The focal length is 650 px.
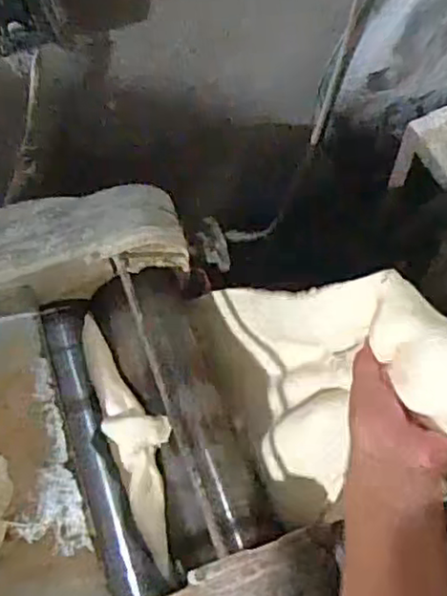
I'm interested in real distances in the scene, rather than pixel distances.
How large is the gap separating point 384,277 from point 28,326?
36.7 centimetres

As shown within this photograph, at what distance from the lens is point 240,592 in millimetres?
496

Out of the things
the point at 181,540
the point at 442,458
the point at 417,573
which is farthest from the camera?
the point at 181,540

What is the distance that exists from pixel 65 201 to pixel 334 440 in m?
0.339

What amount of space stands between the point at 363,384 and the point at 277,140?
1.506 feet

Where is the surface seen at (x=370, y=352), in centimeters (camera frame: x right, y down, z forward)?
(11.5, 4.1, 52.9)

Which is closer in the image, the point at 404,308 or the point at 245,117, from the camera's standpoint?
the point at 404,308

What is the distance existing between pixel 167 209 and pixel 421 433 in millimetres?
322

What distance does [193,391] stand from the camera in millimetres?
613

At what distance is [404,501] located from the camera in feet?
1.426

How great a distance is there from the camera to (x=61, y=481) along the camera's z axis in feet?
1.968

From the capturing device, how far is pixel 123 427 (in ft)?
1.947

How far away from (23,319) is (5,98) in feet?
0.744

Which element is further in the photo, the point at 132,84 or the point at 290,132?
the point at 290,132

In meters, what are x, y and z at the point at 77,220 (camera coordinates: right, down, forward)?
(-0.143, -0.077, 0.623)

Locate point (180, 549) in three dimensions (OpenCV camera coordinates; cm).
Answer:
(-3.8, 20.6, 56.5)

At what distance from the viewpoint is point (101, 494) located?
60.9 centimetres

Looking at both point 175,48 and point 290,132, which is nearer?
point 175,48

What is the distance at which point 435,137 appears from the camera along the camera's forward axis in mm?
792

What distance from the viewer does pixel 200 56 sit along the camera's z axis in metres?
0.685

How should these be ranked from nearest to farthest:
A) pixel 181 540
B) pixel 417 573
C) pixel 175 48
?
pixel 417 573
pixel 181 540
pixel 175 48

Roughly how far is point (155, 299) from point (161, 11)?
28.4 cm

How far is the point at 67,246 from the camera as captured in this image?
0.608 meters
